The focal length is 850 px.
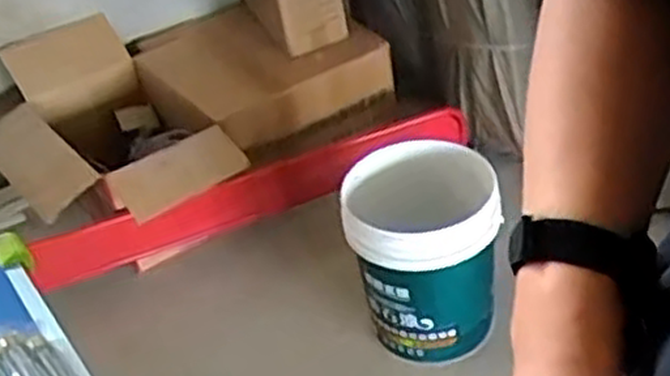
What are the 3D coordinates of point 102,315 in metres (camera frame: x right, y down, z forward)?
(-0.525, 0.293, 1.975)

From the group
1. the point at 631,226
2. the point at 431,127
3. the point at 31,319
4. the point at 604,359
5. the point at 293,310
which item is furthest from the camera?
the point at 431,127

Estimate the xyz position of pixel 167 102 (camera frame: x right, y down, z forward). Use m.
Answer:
(-0.461, -0.235, 2.444)

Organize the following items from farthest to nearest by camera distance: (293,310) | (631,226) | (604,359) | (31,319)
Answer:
(293,310), (31,319), (631,226), (604,359)

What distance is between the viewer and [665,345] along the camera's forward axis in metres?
0.36

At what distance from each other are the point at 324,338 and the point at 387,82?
901mm

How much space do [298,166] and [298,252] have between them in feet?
0.72

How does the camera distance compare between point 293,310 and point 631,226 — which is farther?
point 293,310

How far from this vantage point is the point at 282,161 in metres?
2.16

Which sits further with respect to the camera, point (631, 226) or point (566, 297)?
point (631, 226)

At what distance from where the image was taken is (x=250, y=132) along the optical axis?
230.0cm

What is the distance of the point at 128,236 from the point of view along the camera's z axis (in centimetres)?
203.8

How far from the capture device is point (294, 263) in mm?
2121

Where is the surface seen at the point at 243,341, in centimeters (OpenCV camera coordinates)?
(-21.0, 35.9, 198.1)

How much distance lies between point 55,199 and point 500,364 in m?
1.06

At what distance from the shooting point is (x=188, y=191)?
2055 millimetres

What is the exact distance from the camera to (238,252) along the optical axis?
211.6 cm

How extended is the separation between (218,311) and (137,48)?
0.82 m

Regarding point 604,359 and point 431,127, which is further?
point 431,127

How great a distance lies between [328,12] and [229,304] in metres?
0.89

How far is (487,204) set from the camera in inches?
64.77

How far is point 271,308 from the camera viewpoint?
2.05 metres

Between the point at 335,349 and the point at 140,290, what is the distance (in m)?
0.48
